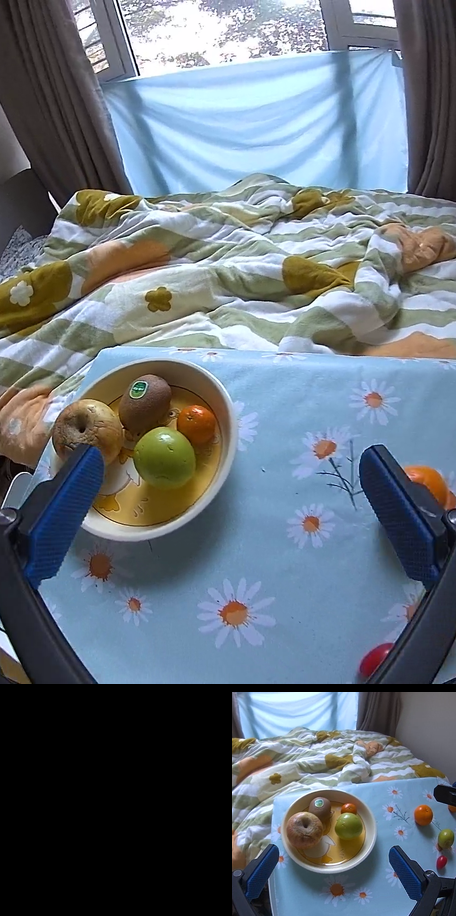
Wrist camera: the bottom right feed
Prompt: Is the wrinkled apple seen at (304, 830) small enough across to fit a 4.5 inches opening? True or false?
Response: true

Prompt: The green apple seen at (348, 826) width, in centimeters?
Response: 6 centimeters

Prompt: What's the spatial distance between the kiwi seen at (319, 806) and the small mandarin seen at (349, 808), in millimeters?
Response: Approximately 64 millimeters.

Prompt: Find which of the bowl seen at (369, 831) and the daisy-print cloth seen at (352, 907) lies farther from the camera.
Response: The bowl is the more distant one.

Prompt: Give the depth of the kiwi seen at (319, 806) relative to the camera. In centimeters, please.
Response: About 28 centimeters from the camera.

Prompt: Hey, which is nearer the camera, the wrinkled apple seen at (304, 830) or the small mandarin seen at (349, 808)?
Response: The wrinkled apple.

